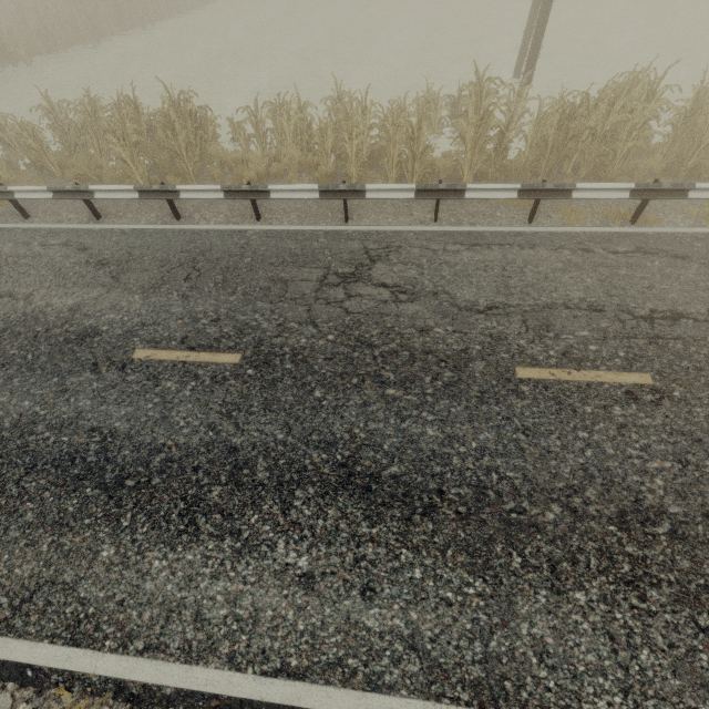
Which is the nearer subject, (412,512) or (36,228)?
(412,512)

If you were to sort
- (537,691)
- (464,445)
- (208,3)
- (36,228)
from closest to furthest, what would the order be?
1. (537,691)
2. (464,445)
3. (36,228)
4. (208,3)

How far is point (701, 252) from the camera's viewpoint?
6383mm

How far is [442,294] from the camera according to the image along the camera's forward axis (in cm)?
607

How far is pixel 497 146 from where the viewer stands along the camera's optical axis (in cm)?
806

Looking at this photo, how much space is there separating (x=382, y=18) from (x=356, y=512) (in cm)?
2823

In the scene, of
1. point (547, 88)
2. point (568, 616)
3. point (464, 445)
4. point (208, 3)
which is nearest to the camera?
point (568, 616)

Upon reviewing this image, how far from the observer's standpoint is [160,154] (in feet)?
32.7

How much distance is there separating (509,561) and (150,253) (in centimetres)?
813

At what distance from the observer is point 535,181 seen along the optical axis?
852 cm

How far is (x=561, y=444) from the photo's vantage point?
4379 millimetres

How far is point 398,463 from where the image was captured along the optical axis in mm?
4371

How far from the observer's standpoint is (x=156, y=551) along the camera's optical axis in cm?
400

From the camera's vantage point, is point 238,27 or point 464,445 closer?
point 464,445

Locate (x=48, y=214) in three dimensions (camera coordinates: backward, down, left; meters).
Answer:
(-8.97, -3.55, 7.75)

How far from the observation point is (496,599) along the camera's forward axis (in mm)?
3547

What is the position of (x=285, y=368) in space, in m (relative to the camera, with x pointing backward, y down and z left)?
(-5.32, 0.21, 1.04)

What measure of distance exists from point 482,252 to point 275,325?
412 centimetres

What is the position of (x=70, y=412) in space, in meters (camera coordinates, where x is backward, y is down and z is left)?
(-5.10, 0.84, 4.09)

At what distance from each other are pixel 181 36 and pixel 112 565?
1168 inches

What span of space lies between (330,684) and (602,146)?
34.0ft

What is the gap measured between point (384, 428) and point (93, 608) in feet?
12.1
